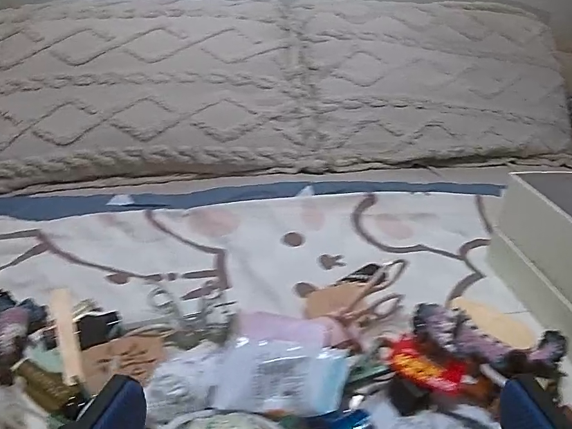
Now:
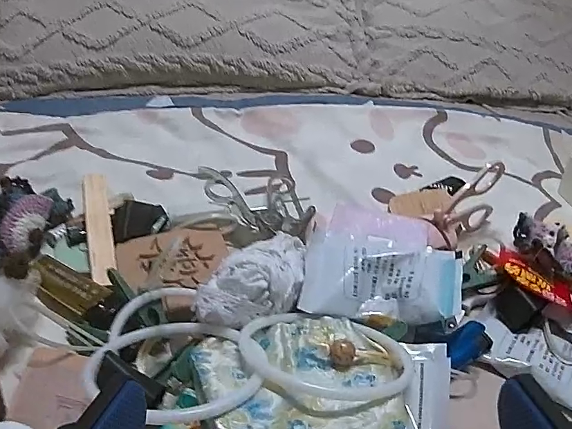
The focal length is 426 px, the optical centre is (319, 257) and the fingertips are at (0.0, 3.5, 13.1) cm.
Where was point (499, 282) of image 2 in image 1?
[393, 371]
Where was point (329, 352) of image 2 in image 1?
out of view
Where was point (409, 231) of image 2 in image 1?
[311, 332]
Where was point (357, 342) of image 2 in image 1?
out of view
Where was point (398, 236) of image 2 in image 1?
[301, 338]
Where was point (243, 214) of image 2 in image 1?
[179, 320]
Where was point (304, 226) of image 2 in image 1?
[228, 329]
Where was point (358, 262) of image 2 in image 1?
[260, 367]
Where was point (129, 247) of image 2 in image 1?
[90, 353]
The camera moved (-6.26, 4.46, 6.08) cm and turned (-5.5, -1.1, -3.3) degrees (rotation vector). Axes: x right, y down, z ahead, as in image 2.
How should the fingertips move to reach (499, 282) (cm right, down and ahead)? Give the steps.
Match in image 1: (393, 371)
Lens distortion: too large to triangulate
Estimated depth ≈ 27.2 cm
Right of the camera ≈ 12.3 cm
Down from the camera ≈ 1.7 cm
From the fingertips = (right, down, depth) - fingertips = (12.3, 1.7, 27.2) - (0.0, 3.5, 13.1) = (12.3, -1.8, 14.1) cm
Between the fingers? no
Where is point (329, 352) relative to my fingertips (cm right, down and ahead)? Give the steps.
Match in image 1: out of view, so can't triangulate
Estimated depth ≈ 18.3 cm
Right of the camera = (x - centre x) · depth / focal length = (329 - 319) · 18.3 / 426 = 0.4 cm
Down from the camera = (y - centre y) · depth / focal length = (352 - 257) · 18.3 / 426 = 4.1 cm
From the fingertips = (right, down, depth) - fingertips = (0.4, 4.1, 18.3) - (0.0, 3.5, 13.1) = (0.4, 0.6, 5.2) cm
Between the fingers? no
